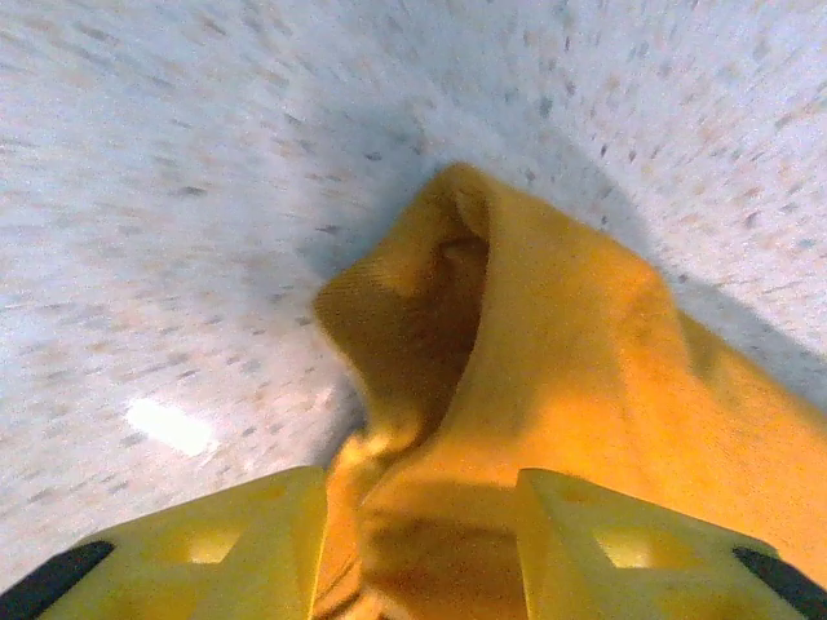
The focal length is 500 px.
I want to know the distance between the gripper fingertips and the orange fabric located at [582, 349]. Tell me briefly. The orange fabric located at [582, 349] is 0.046 m away.
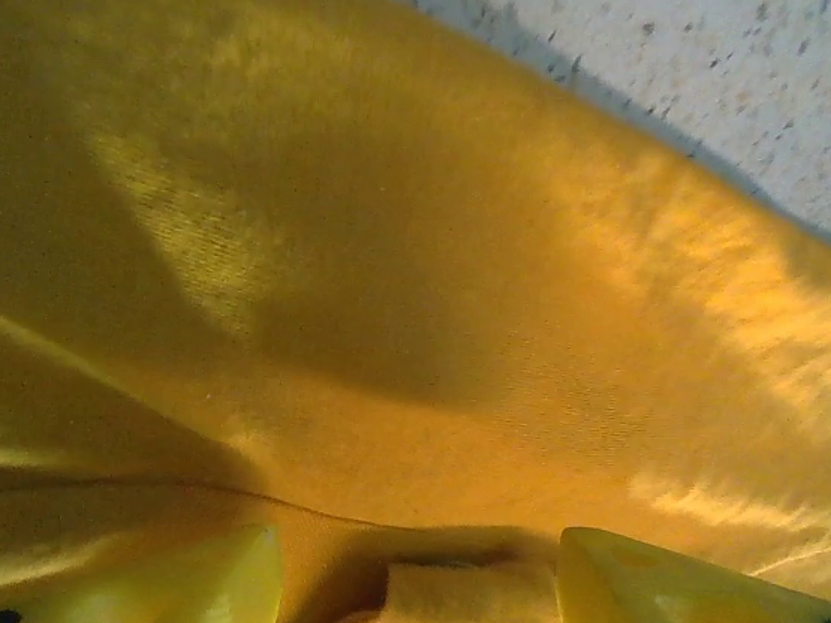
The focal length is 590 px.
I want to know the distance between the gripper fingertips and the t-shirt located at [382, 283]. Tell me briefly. The t-shirt located at [382, 283] is 0.047 m away.
